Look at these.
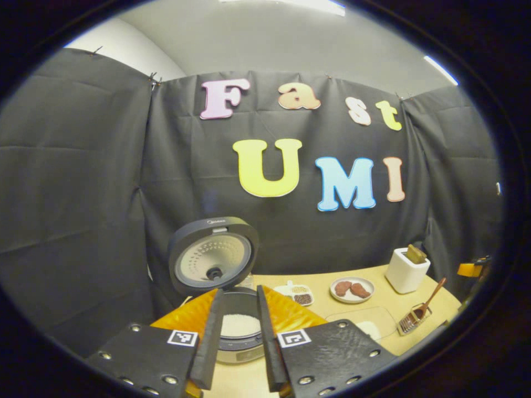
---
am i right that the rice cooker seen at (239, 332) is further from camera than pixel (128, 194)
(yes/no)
No

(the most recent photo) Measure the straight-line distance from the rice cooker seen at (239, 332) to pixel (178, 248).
33.7 cm

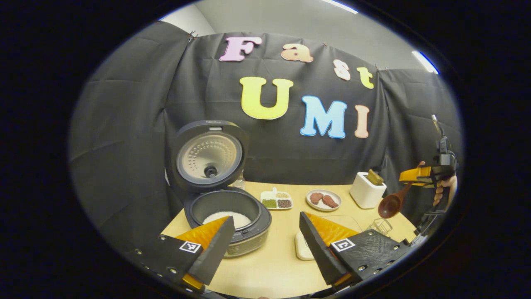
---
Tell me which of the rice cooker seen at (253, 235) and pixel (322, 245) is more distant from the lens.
The rice cooker seen at (253, 235)

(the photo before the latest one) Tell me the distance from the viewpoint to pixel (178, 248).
33.1 cm

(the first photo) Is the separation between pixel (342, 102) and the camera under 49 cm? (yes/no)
No

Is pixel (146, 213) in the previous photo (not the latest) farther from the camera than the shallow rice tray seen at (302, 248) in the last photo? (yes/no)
Yes

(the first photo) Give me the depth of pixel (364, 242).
99.3 cm

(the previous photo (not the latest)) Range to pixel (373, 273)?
78.5 cm

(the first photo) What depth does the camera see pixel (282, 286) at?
73.8 cm

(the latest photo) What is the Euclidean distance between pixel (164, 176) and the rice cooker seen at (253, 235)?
85.2 cm

